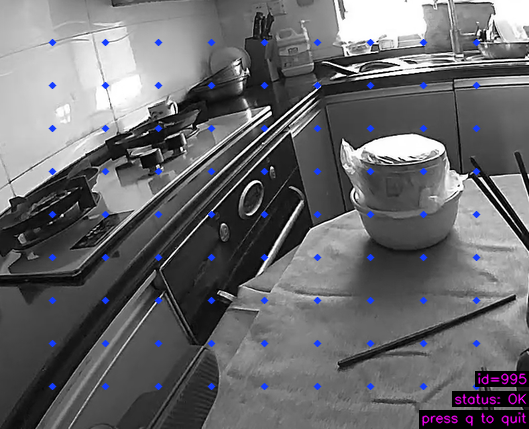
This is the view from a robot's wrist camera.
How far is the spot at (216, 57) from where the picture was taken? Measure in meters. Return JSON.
{"value_m": 1.694}
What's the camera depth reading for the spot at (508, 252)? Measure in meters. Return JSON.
{"value_m": 0.531}
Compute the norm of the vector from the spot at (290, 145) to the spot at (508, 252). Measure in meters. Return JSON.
{"value_m": 0.598}
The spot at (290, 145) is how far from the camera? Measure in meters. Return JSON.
{"value_m": 0.996}
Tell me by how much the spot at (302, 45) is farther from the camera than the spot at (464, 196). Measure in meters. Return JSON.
{"value_m": 0.992}
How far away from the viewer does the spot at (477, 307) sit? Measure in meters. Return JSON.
{"value_m": 0.455}
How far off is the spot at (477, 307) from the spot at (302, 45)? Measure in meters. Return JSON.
{"value_m": 1.537}
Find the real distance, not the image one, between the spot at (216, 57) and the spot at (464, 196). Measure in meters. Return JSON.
{"value_m": 1.319}
